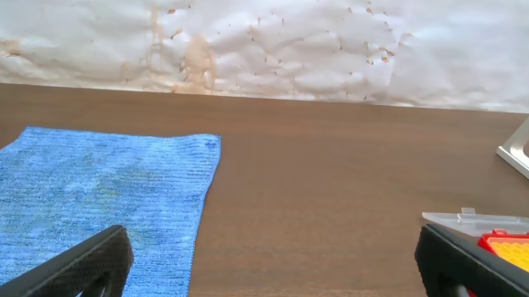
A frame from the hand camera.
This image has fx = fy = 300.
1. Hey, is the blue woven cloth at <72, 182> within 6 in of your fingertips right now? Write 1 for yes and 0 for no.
0
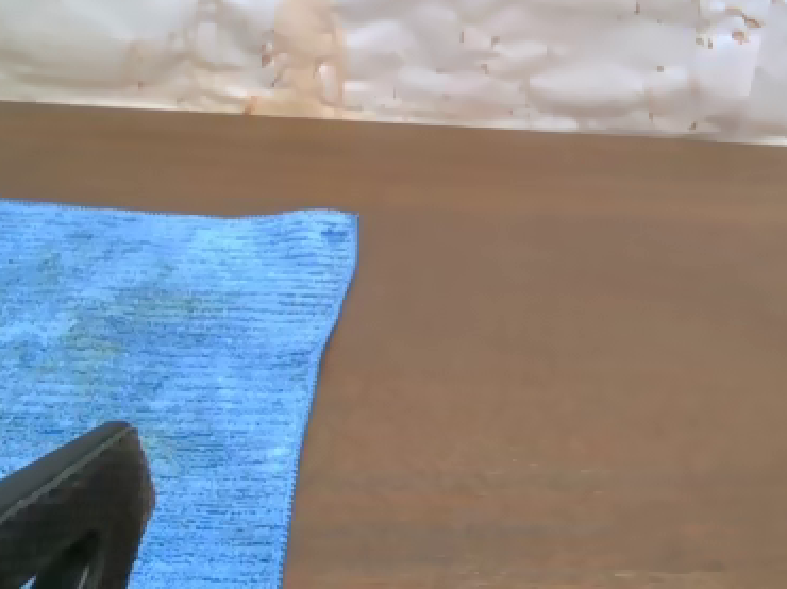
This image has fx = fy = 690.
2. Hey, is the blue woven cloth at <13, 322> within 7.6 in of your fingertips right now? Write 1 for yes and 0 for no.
0
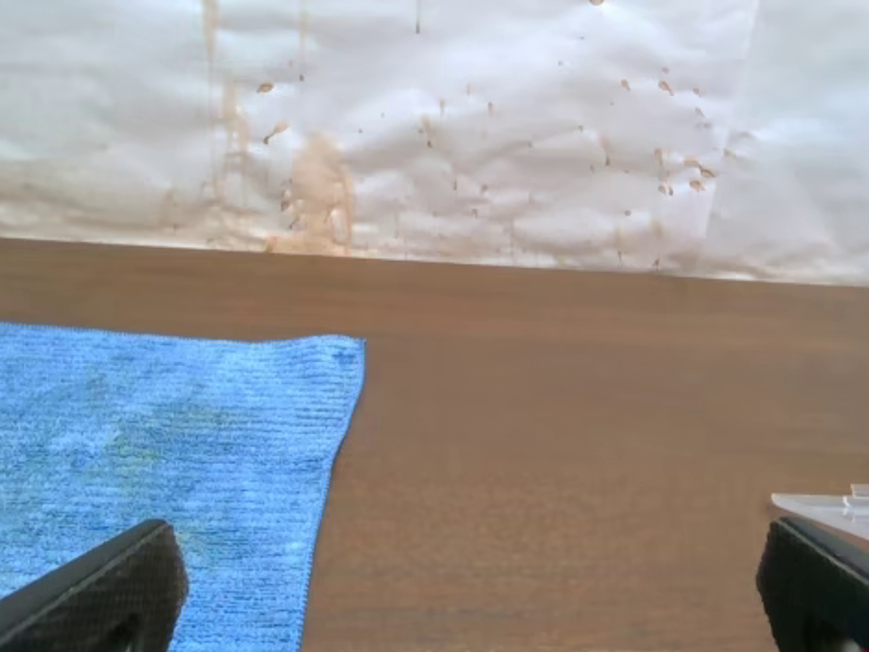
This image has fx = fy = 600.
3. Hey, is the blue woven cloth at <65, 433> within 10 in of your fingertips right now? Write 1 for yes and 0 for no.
0
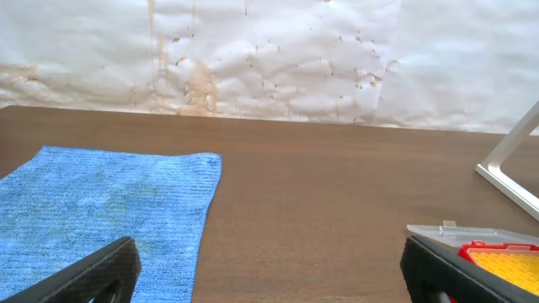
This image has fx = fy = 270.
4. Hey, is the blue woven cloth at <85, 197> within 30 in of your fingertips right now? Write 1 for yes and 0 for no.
1
